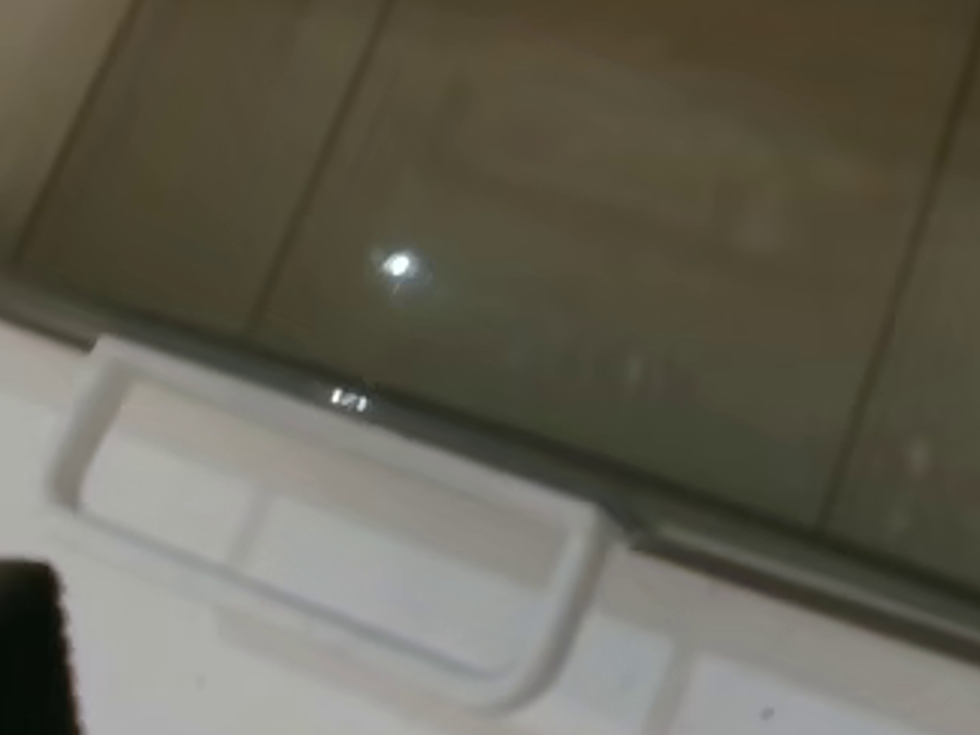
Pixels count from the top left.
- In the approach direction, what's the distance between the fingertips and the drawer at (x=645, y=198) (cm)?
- 26.1cm
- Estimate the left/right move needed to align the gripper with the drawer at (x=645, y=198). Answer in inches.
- left by 0.6in
